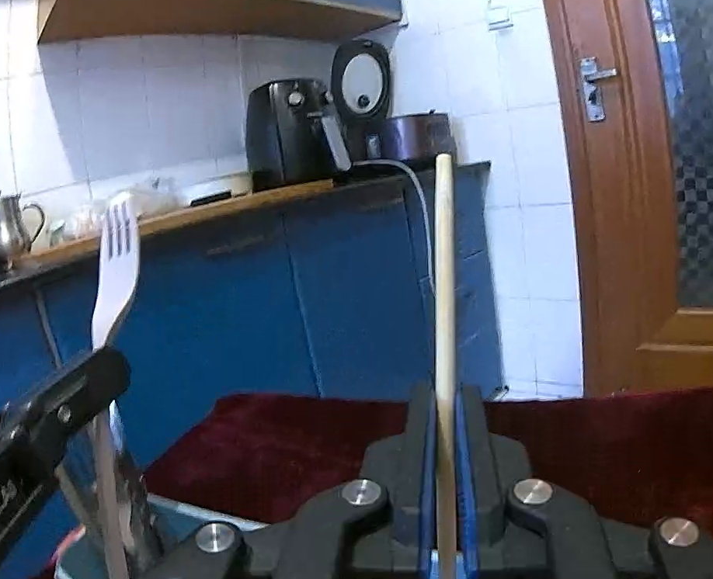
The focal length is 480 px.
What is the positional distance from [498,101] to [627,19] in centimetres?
47.1

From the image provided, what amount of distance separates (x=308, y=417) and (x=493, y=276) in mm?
1172

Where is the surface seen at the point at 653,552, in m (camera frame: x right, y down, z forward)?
(0.047, 0.045, 0.059)

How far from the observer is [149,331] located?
27.47 inches

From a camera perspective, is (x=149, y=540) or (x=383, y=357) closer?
(x=149, y=540)

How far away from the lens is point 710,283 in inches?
40.67

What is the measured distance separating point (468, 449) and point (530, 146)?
4.500 ft

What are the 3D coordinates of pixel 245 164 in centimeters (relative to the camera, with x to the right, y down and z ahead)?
(-34.7, -37.4, 139.0)

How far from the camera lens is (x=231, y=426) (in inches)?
18.17

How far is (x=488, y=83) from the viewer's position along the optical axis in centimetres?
131.5

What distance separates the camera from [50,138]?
0.95 meters

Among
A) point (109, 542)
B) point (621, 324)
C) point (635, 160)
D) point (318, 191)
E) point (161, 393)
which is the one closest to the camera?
point (109, 542)

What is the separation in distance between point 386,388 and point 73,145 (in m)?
0.99

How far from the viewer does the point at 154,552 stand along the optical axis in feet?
0.59

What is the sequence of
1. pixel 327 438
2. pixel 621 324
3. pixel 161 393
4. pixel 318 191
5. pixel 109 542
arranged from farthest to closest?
pixel 621 324 → pixel 318 191 → pixel 161 393 → pixel 327 438 → pixel 109 542

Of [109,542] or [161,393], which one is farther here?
[161,393]

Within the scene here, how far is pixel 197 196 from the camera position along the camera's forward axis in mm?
1019

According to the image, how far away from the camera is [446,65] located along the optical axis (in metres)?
1.39

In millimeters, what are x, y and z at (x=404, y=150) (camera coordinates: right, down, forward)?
(127, -389, 1296)

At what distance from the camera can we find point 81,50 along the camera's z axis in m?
0.98

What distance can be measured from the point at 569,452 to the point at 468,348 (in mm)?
1119

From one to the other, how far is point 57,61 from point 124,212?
1133 mm

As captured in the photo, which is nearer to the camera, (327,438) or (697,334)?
(327,438)
